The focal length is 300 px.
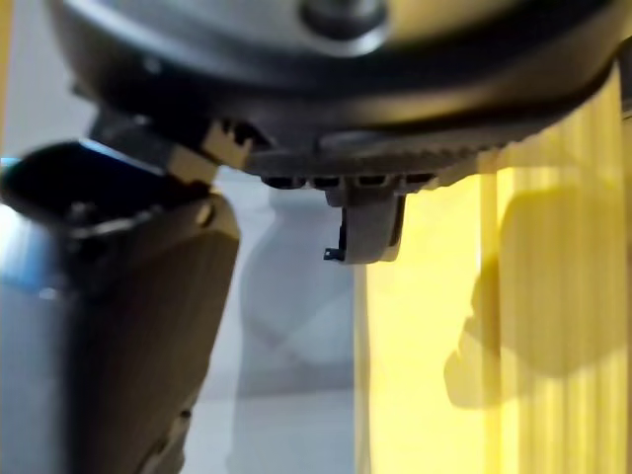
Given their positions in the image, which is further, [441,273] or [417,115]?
[441,273]

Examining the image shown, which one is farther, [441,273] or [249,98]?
[441,273]

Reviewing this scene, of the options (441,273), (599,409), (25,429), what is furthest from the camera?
(441,273)

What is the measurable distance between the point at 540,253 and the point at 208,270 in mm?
109

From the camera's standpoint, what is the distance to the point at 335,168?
0.206 feet

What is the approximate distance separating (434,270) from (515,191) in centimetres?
5.9

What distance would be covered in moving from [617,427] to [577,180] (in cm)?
8.9

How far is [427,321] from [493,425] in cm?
5.6

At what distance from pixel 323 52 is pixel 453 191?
0.105m

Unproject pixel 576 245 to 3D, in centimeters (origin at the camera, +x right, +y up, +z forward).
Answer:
(8.9, 0.0, 10.4)

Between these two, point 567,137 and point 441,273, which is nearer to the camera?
point 567,137

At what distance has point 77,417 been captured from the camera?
47mm

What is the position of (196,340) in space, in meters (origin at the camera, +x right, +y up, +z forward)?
(-0.029, -0.022, 0.069)

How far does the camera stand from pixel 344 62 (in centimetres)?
4.6

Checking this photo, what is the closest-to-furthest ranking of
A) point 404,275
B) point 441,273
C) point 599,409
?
point 599,409
point 441,273
point 404,275

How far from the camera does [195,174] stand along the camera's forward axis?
53 millimetres

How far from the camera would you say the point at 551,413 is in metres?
0.103

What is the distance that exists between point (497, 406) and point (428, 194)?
4.02 inches

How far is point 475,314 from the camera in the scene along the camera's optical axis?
0.119 meters

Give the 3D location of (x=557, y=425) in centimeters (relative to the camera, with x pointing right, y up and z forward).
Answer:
(8.2, -6.2, 10.3)

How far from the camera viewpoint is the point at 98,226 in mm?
41

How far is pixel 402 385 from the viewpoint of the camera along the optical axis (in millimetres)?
212

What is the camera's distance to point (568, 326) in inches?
4.08
